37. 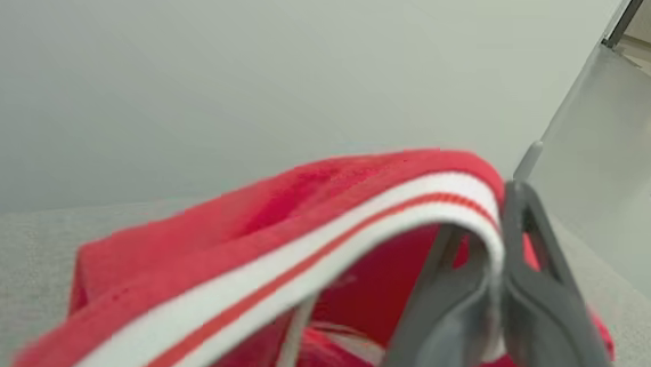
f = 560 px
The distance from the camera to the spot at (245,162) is 773 mm.
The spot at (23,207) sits 671 mm from the camera.
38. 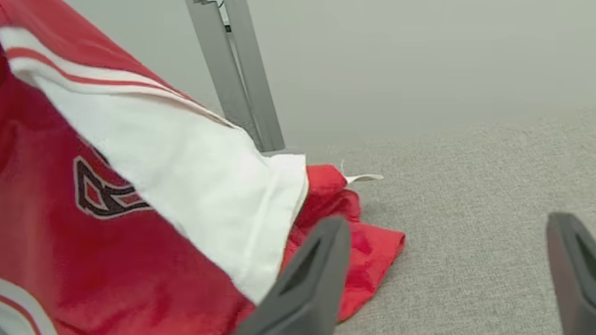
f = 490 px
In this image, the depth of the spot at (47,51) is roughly 166 mm.
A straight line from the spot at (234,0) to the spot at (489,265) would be 567 mm long.
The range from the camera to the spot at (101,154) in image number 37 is 674 mm.
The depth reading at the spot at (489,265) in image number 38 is 268 mm.
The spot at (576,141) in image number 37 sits 2023 mm from the camera.
